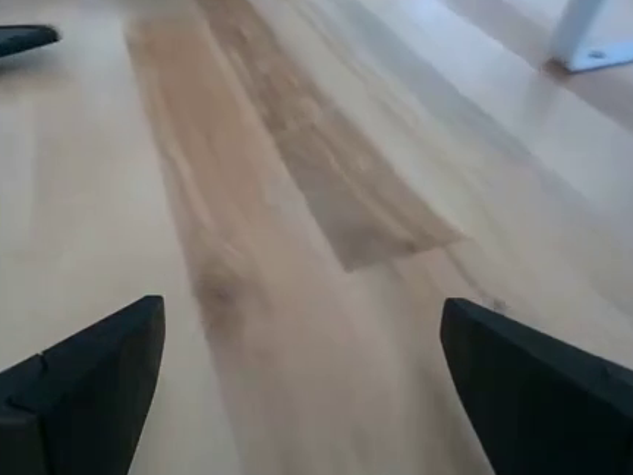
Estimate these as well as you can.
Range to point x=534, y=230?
6.2 inches
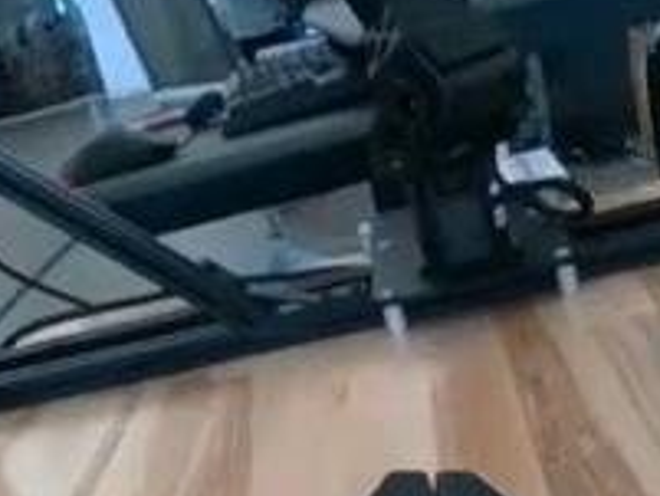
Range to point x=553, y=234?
26.3 inches
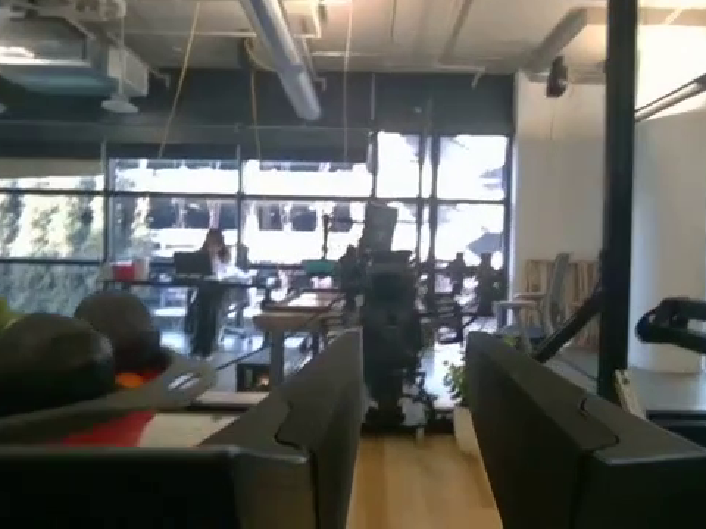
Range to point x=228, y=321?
168.8 inches
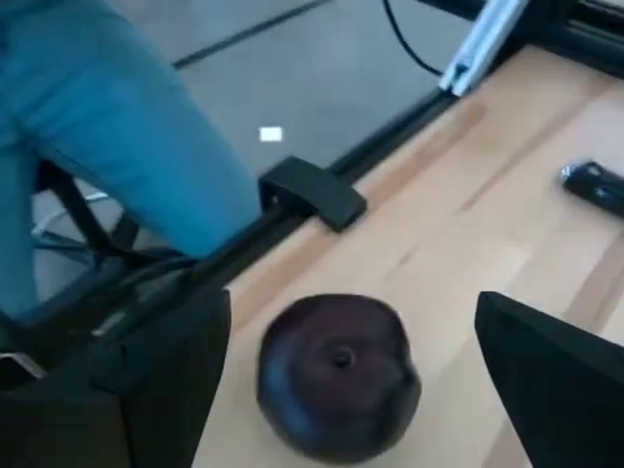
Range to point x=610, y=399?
2.5 inches
